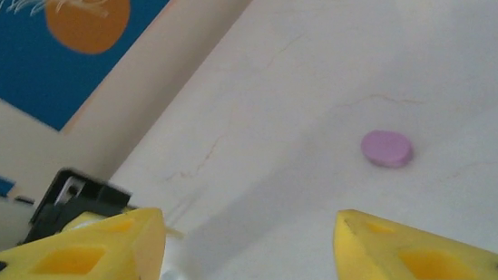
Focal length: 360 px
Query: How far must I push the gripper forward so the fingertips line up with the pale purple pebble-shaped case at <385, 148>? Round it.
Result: Moving straight along its axis, the tool tip reaches the level of the pale purple pebble-shaped case at <385, 148> after 12 inches.
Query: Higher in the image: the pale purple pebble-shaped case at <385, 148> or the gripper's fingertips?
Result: In the image, the pale purple pebble-shaped case at <385, 148> appears higher than the gripper's fingertips.
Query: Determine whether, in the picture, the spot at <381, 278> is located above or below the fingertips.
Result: The spot at <381, 278> appears below the fingertips in the picture.
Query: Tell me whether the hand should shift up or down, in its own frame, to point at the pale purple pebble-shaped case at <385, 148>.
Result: In the gripper frame, the vertical direction toward the pale purple pebble-shaped case at <385, 148> is down.
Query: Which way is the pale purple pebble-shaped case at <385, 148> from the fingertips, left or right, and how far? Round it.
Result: Seen from the wrist camera, the pale purple pebble-shaped case at <385, 148> is offset from the fingertips by 7 inches to the right.
